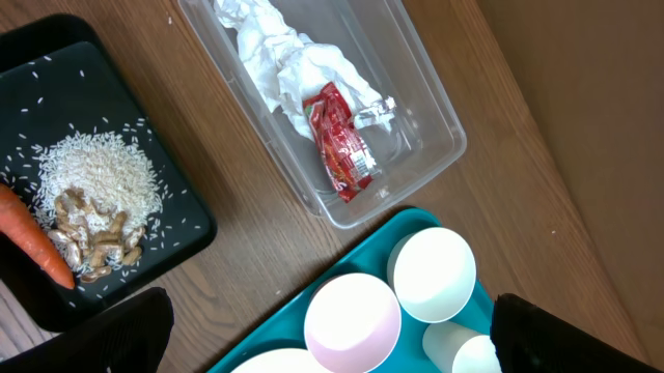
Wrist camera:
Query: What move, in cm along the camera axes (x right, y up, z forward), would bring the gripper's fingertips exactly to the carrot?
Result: -30.5, -0.5, 23.0
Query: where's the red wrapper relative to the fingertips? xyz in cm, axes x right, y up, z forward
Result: 1.8, 7.1, 31.5
